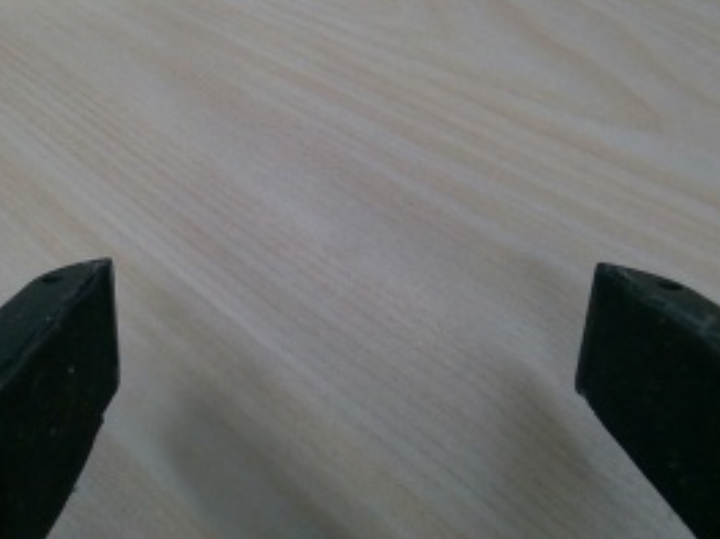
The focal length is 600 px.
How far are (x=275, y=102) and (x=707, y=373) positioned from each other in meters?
0.109

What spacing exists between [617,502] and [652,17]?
12.5cm

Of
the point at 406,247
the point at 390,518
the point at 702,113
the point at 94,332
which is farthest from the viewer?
the point at 702,113

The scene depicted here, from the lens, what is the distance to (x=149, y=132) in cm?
14.0

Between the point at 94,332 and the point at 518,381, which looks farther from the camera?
the point at 518,381

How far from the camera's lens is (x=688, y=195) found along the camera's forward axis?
13.9 centimetres

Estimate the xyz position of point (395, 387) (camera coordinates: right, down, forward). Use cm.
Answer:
(0.6, 2.2, 11.5)

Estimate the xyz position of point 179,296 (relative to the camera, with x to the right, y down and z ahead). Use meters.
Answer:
(-0.038, 0.006, 0.121)

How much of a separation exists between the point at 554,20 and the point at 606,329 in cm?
10.8

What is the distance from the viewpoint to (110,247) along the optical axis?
125 mm

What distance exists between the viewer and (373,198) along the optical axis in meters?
0.134

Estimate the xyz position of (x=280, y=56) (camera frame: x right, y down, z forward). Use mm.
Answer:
(-21, -56, 153)

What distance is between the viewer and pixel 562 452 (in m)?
0.111

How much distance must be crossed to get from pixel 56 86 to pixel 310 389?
0.343 ft

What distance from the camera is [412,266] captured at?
127 mm

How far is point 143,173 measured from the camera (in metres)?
0.134

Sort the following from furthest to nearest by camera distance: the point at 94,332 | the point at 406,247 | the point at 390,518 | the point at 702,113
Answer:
the point at 702,113 → the point at 406,247 → the point at 390,518 → the point at 94,332

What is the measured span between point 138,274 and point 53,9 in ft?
0.307

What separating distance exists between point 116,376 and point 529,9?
0.143m

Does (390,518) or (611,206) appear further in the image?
(611,206)

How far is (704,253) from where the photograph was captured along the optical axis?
132mm

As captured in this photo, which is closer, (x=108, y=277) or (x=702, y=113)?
(x=108, y=277)

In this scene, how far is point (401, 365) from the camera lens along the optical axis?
0.383ft
